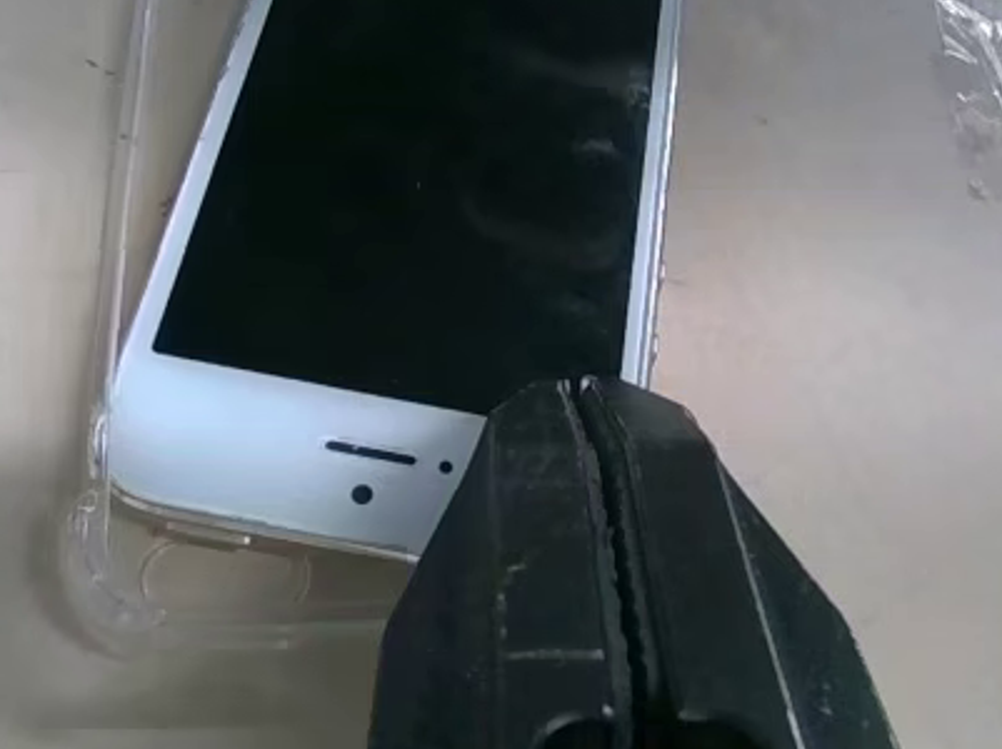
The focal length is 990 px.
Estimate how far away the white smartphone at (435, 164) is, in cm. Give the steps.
True size: about 5.7 cm
Edges: (210, 112), (660, 217)
Size in the image = sqrt((660 - 210)^2 + (217 - 112)^2) = 462 px
Distance = focal length * true size / size in the image = 990 * 5.7 / 462 = 12.2 cm
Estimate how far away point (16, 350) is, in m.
0.103
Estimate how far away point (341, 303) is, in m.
0.109
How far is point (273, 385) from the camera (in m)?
0.102
